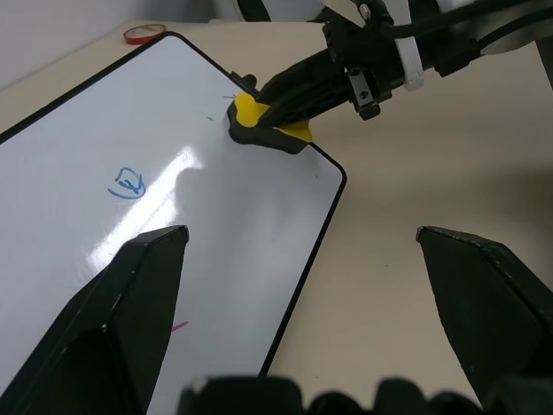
The distance between the lens and the spot at pixel (21, 243) is 0.17 m.
The distance between the lens and the spot at pixel (10, 296) is 0.16 m.
The distance between the lens and the spot at pixel (330, 95) is 0.25 m.
The distance between the lens and the spot at pixel (314, 94) is 0.25 m.
The distance between the lens and the spot at pixel (88, 107) is 0.22 m.
The distance between the lens and the spot at pixel (331, 291) is 0.25 m.
